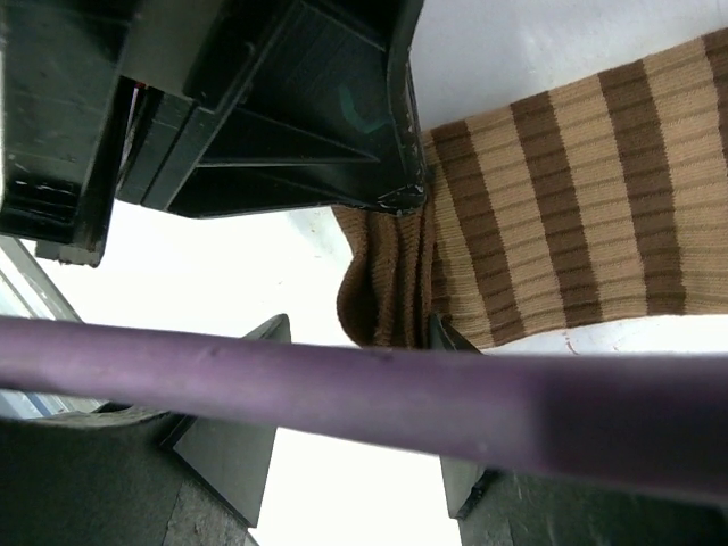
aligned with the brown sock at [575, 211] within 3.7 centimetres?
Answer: No
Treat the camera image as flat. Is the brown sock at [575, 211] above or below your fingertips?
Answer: Above
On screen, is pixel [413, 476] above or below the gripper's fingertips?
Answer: Below
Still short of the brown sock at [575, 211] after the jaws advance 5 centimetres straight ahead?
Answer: No
